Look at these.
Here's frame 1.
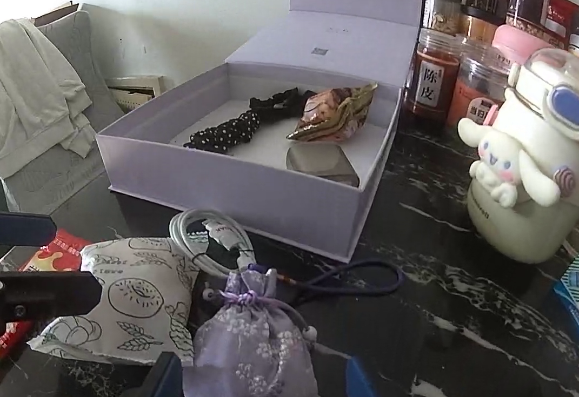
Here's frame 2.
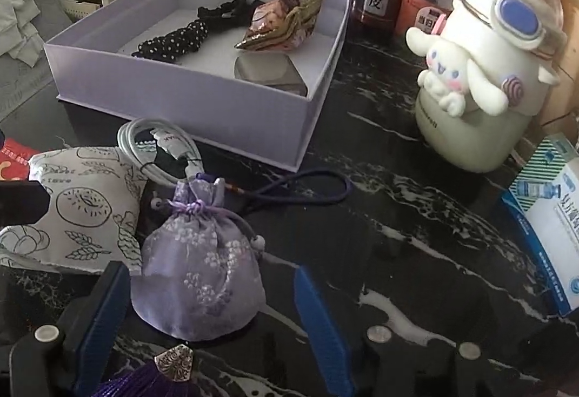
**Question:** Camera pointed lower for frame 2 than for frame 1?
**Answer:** yes

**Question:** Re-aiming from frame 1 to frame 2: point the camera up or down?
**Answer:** down

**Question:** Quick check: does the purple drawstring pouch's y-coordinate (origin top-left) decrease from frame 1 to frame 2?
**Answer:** yes

